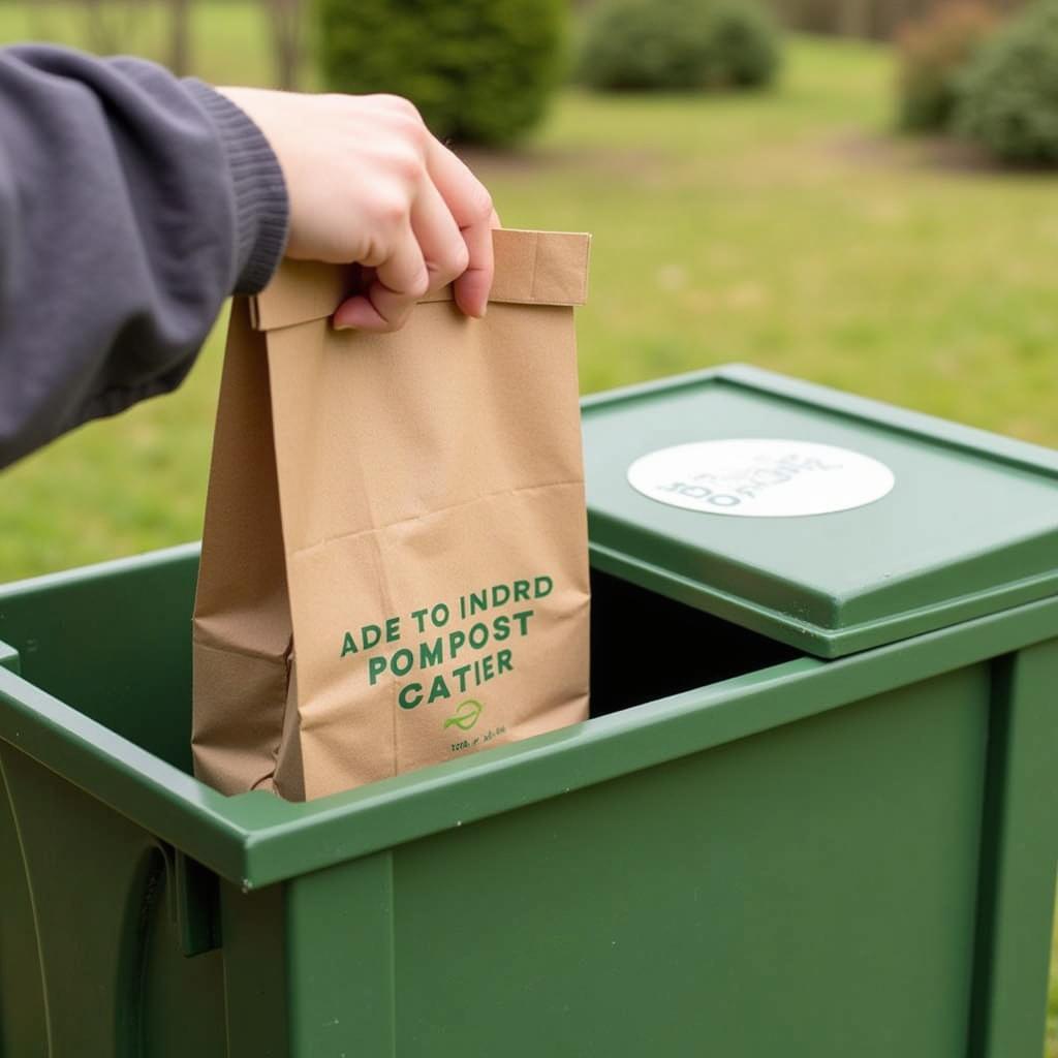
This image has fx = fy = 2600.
- Which lies at a shorter distance from the camera: the white circular sticker or the brown paper bag seen at <392, 531>? Answer in a sentence.
- The brown paper bag is closer.
- The brown paper bag seen at <392, 531> less wide than 0.4 metres?
- Yes.
- Tell me which is bigger: the white circular sticker or the brown paper bag seen at <392, 531>. Answer in a sentence.
- bigger is the brown paper bag
